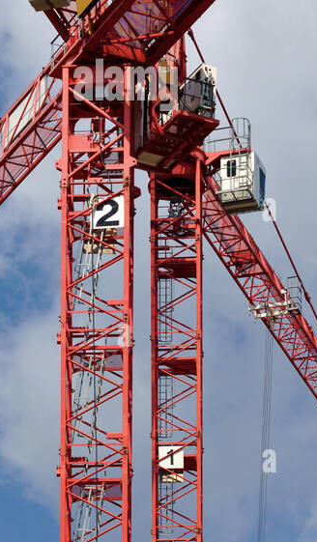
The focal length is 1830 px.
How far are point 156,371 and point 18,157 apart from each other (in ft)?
27.2

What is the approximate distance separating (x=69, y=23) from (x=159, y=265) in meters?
11.1

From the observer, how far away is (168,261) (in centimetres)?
6073

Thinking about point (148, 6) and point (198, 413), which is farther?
point (198, 413)

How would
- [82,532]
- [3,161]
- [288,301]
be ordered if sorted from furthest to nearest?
[288,301] → [3,161] → [82,532]

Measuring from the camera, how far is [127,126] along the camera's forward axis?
51.9 meters

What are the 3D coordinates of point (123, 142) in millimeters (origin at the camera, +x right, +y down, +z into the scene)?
(-1004, -3656, 52051)

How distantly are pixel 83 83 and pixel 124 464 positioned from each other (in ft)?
36.5

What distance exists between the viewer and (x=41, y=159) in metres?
58.8

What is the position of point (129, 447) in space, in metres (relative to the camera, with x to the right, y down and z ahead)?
(-0.76, 4.68, 49.09)

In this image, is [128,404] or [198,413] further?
[198,413]

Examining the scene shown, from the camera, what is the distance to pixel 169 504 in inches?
2343

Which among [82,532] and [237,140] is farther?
[237,140]

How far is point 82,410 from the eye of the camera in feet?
162

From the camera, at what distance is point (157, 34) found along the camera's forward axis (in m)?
50.7

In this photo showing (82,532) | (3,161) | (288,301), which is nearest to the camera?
(82,532)

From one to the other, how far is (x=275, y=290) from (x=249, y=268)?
167 cm

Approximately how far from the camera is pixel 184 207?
6076cm

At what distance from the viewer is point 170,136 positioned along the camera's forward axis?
56.4m

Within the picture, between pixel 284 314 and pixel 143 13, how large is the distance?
22656mm

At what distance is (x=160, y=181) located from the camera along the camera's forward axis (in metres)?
60.1

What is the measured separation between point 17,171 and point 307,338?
1779 cm

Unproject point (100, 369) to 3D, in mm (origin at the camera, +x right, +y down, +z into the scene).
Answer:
(-1574, 2642, 49515)
